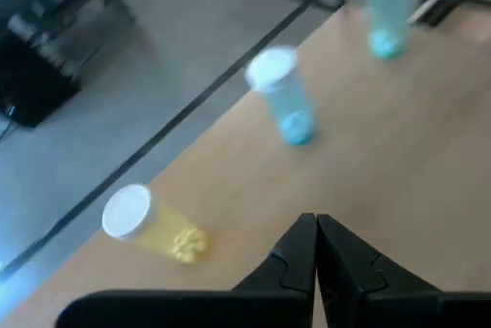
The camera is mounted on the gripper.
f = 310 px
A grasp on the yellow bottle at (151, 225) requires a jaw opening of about one inch.
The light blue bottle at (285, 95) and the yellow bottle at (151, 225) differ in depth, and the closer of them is the yellow bottle.
